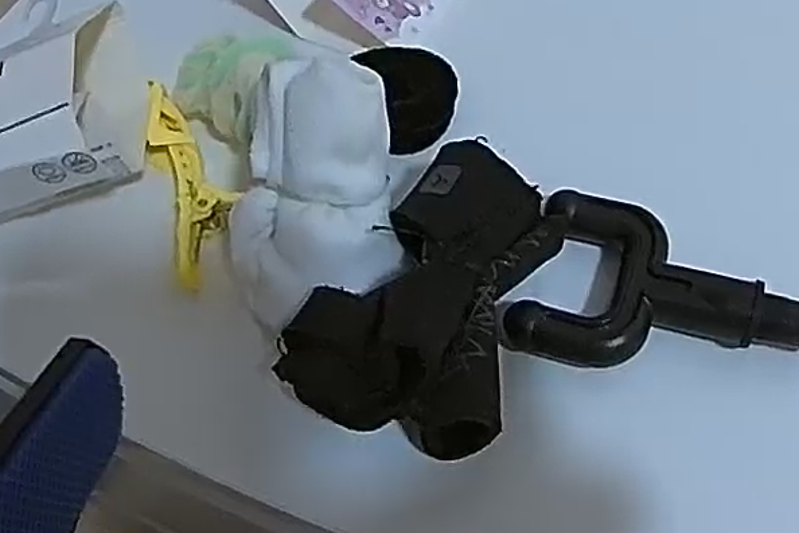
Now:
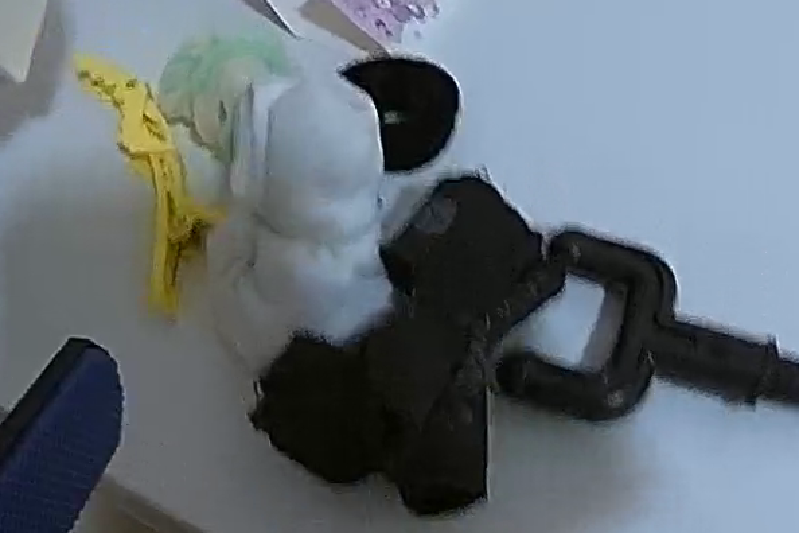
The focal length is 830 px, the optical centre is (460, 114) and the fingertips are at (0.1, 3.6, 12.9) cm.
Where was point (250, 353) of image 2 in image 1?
[272, 312]
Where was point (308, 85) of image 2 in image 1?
[320, 65]
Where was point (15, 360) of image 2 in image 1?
[32, 347]
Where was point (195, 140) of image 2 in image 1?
[212, 133]
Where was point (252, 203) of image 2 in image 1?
[271, 176]
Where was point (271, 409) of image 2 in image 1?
[293, 362]
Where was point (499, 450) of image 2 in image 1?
[510, 391]
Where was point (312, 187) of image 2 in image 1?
[327, 156]
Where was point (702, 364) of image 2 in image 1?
[696, 308]
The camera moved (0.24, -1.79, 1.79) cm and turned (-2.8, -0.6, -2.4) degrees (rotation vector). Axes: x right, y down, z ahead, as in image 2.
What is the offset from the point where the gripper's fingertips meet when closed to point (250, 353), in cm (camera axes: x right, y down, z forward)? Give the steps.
In image 1: (272, 312)
Lens distortion: large, but it mostly cancels out here
With the camera's turn undone = (272, 312) rotated by (2.8, 0.6, 2.4) degrees = (276, 261)
Parallax in y = 261 - 353 = -92 px
Pixels from centre = 261 - 114 = 147 px
Depth = (focal length * move down - pixels from centre * move ahead) / parallax = (830 * (-1.79) - 147 * 1.79) / (-92) = (-1485.7 - 263.13) / (-92) = -1748.83 / (-92) = 19.0 cm
Right of the camera ≈ -5.1 cm
Down from the camera ≈ 5.8 cm
Offset = (right, down, depth) - fingertips = (-5.1, 5.8, 19.0) - (0.1, 3.6, 12.9) = (-5.2, 2.2, 6.1) cm
Between the fingers? no
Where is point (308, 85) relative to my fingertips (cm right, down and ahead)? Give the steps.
In image 1: (320, 65)
Lens distortion: small
With the camera's turn undone = (320, 65) rotated by (2.8, 0.6, 2.4) degrees = (331, 19)
Parallax in y = 19 - 85 = -66 px
Pixels from centre = 19 - 114 = -95 px
Depth = (focal length * move down - pixels from centre * move ahead) / parallax = (830 * (-1.79) - (-95) * 1.79) / (-66) = (-1485.7 - (-170.05)) / (-66) = -1315.65 / (-66) = 19.9 cm
Right of the camera = (x - centre x) * depth / focal length = (308 - 460) * 19.9 / 830 = -3.6 cm
Down from the camera = (y - centre y) * depth / focal length = (85 - 114) * 19.9 / 830 = -0.7 cm
Offset = (right, down, depth) - fingertips = (-3.6, -0.7, 19.9) - (0.1, 3.6, 12.9) = (-3.7, -4.3, 7.0) cm
Between the fingers? no
